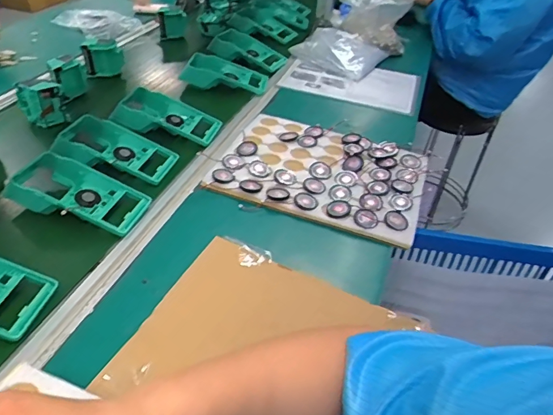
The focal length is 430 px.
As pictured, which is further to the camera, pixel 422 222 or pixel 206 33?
pixel 422 222

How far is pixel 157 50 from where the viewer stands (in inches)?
49.53

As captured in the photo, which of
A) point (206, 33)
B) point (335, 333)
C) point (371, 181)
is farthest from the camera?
point (206, 33)

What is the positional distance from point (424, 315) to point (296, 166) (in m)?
0.58

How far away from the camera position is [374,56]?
1164 millimetres

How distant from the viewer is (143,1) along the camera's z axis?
1367 mm

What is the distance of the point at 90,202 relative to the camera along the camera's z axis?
61.8 cm

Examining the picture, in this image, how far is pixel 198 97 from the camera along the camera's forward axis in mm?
1008

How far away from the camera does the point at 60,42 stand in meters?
1.20

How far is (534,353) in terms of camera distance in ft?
0.95

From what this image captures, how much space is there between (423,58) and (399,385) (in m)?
1.19

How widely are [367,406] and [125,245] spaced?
1.254ft

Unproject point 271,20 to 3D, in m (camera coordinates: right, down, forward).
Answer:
(-0.016, -0.570, 1.313)

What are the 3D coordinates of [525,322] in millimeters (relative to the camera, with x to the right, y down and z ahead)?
(605, 279, 1048)

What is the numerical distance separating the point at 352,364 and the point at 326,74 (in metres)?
0.87

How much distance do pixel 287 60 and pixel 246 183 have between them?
56.0 centimetres

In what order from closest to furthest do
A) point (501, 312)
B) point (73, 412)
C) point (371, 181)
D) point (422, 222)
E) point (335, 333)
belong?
1. point (73, 412)
2. point (335, 333)
3. point (371, 181)
4. point (501, 312)
5. point (422, 222)

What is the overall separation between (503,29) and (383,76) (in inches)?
19.97

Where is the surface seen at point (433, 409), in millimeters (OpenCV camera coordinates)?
(106, 136, 290)

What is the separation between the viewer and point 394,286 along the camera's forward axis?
1.05 m

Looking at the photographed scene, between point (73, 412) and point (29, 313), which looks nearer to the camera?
point (73, 412)

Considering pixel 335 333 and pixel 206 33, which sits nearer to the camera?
pixel 335 333

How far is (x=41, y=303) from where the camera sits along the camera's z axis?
1.632ft
